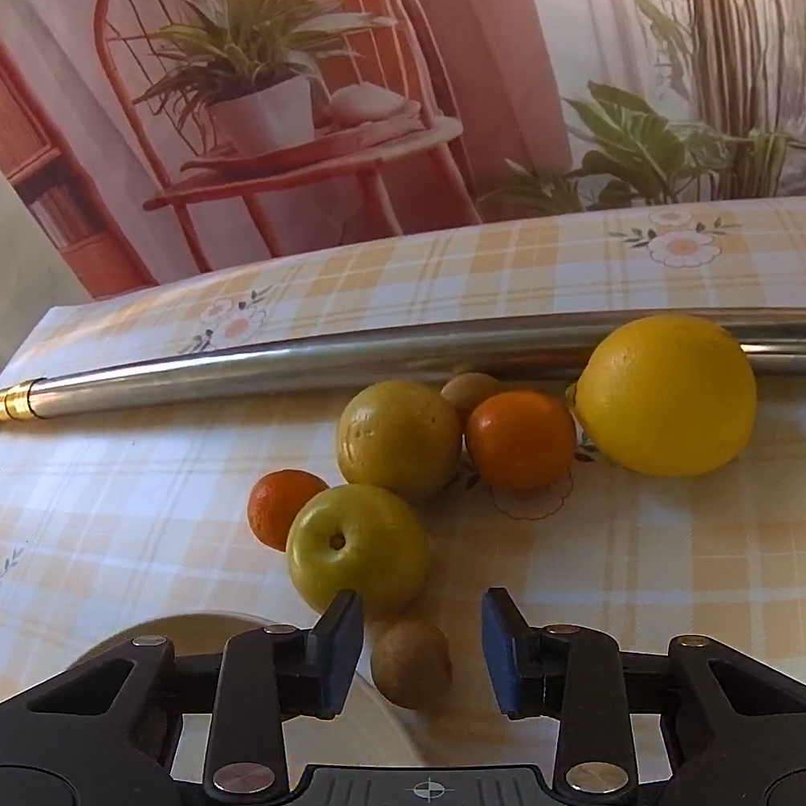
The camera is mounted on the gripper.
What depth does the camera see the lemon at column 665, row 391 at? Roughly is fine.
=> Depth: 17 cm.
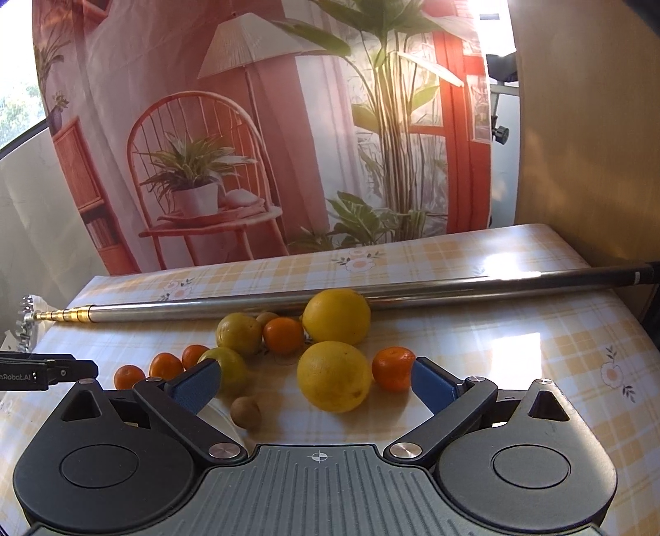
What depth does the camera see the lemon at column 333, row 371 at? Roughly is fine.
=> Depth: 21 cm.
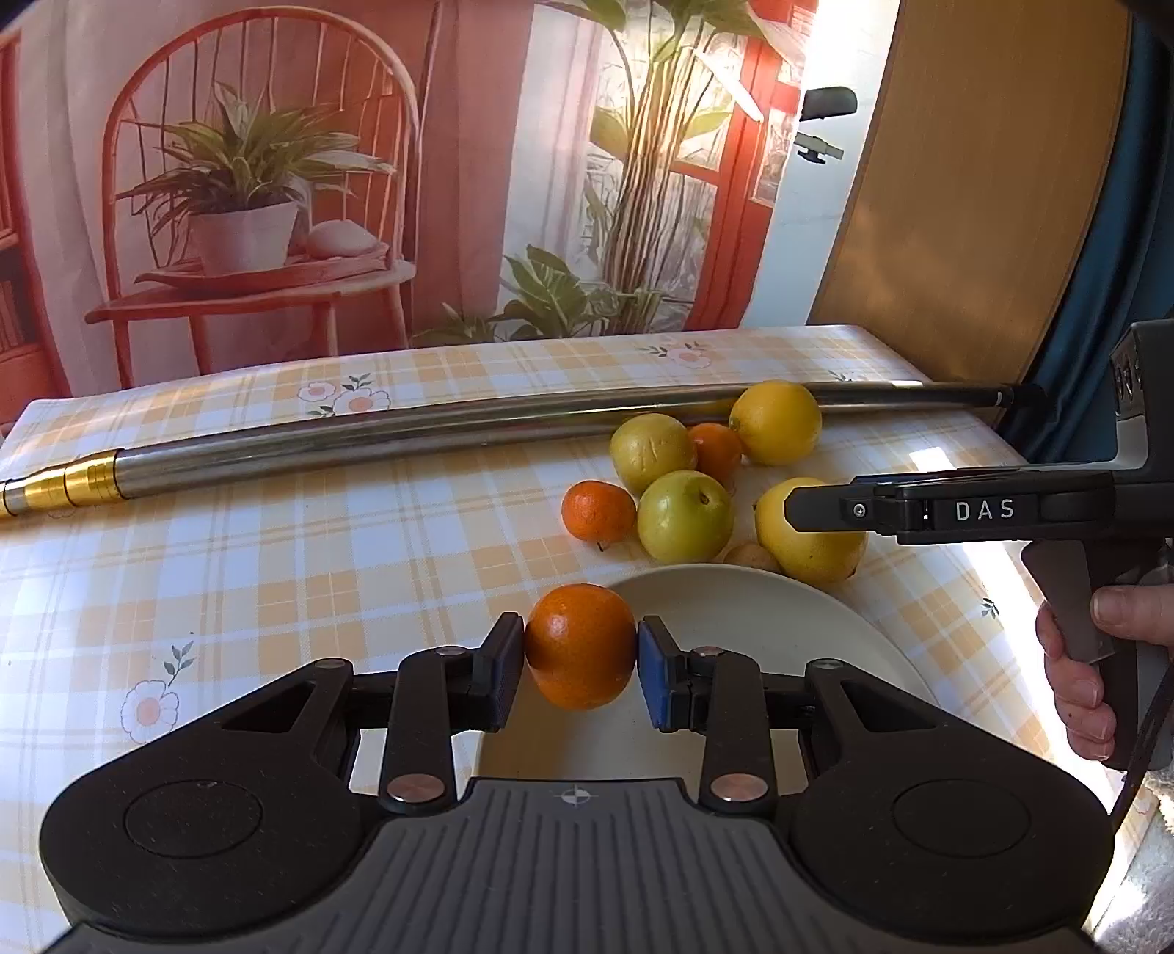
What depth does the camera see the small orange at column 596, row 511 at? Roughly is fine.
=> Depth: 26 cm.
